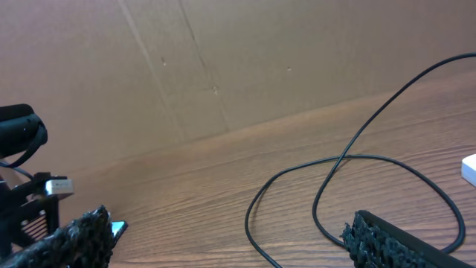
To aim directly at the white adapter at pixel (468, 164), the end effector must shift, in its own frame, down.
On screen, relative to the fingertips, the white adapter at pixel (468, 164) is higher.
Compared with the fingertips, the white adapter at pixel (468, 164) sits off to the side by 27.0 cm right.
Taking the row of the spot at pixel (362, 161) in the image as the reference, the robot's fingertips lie below it.
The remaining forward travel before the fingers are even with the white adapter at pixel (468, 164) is 16.8 cm.
